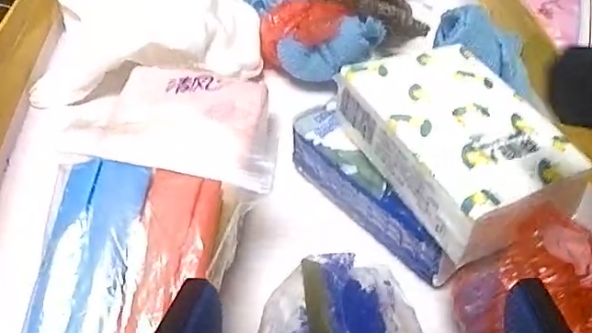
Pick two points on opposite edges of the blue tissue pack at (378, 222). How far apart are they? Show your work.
Actual size ~ 7.1 cm
Edge pixels: (300, 116), (422, 281)
Size in the image = sqrt((422 - 300)**2 + (281 - 116)**2) = 205 px
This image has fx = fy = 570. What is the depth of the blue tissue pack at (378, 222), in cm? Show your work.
Distance from the camera = focal length * actual size / size in the image = 570 * 7.1 / 205 = 19.7 cm
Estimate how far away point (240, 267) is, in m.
0.18
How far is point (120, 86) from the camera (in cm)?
22.7
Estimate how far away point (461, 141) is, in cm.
16.5
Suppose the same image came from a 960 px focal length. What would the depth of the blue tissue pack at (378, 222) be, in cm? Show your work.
Distance from the camera = focal length * actual size / size in the image = 960 * 7.1 / 205 = 33.2 cm
